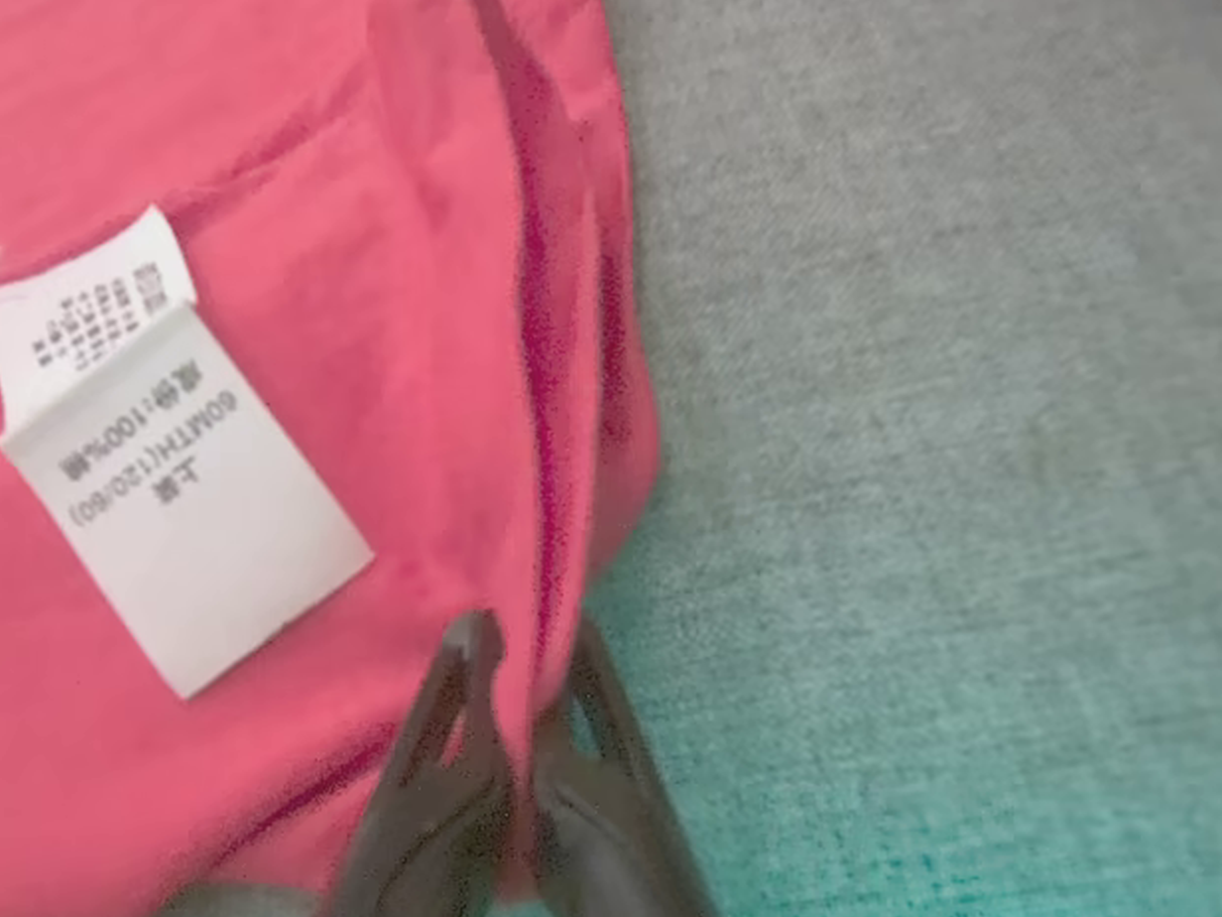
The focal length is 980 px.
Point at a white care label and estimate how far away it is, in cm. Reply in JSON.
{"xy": [201, 519], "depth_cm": 10.1}
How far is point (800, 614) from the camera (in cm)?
9.9
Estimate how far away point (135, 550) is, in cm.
10.1
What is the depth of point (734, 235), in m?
0.119
